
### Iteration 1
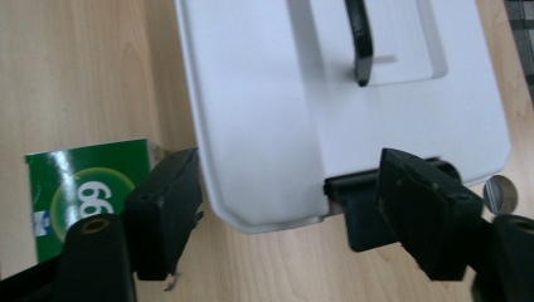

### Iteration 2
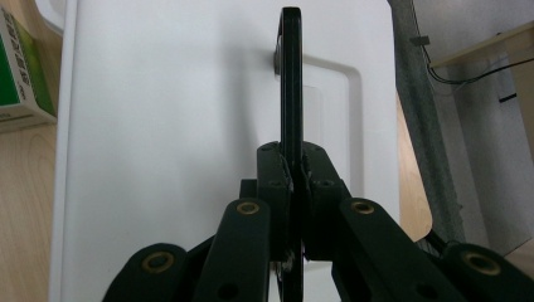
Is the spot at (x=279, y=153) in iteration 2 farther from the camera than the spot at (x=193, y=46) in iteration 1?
no
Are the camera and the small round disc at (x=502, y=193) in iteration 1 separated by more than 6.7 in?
yes
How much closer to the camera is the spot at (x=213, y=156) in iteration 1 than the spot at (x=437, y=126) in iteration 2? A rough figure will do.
51 in
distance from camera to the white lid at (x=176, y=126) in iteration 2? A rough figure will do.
about 6 in
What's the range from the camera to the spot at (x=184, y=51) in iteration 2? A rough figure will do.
about 7 in
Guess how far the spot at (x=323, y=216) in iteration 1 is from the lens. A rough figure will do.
about 5 in
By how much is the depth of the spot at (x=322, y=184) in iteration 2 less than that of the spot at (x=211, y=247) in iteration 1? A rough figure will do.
7 in
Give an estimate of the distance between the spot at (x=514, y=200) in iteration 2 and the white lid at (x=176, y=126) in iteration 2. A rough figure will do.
about 84 in
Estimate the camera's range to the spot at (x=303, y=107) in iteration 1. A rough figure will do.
about 5 in
